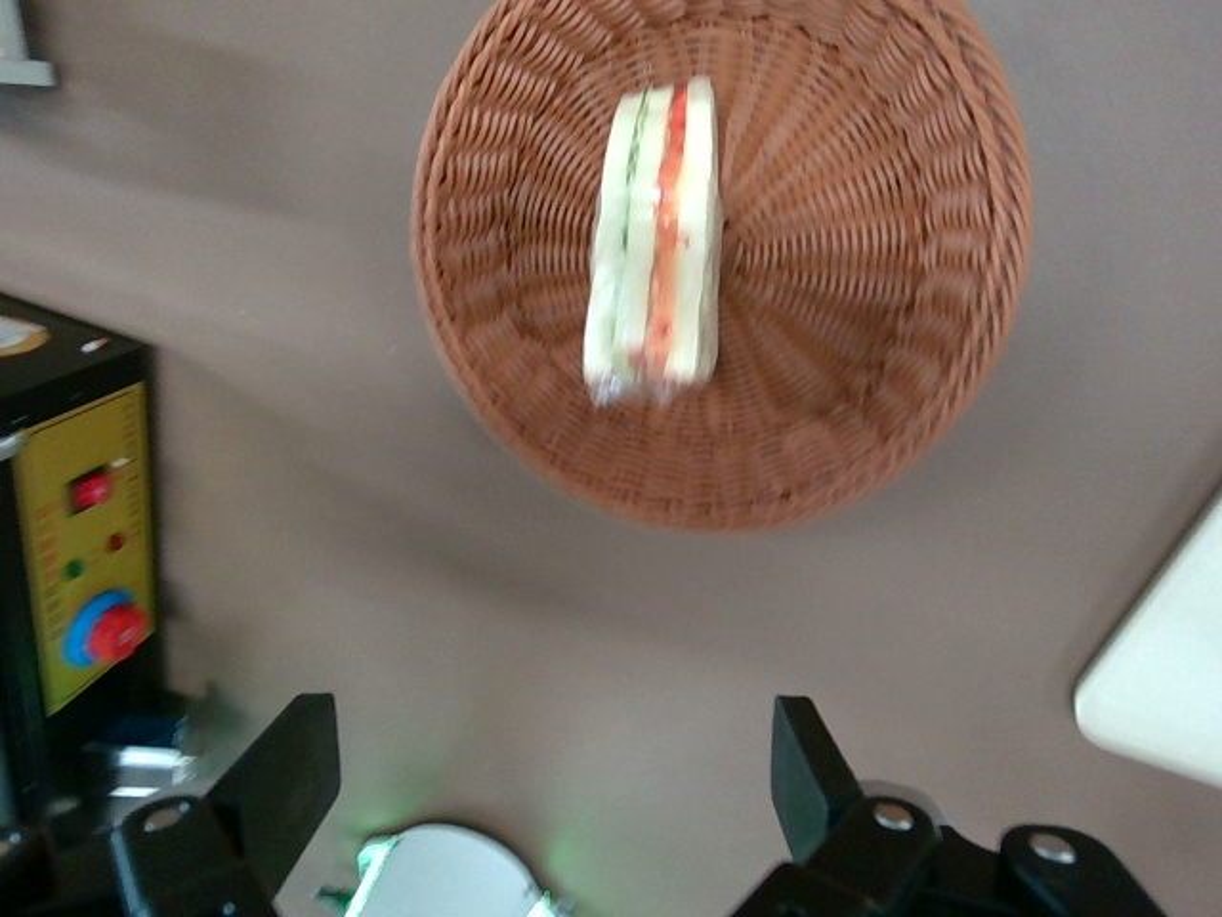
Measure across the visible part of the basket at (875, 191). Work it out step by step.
True size ≈ 29.3 cm
Edge pixels: (417, 264), (1024, 264)
Size in the image = 1024 − 417 = 607 px
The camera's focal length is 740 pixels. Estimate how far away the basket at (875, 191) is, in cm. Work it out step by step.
Depth = focal length × true size / size in the image = 740 × 29.3 / 607 = 35.7 cm
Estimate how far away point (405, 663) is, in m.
0.584
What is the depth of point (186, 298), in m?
0.483
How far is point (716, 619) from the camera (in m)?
0.507
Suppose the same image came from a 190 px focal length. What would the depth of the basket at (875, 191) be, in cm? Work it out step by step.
Depth = focal length × true size / size in the image = 190 × 29.3 / 607 = 9.2 cm
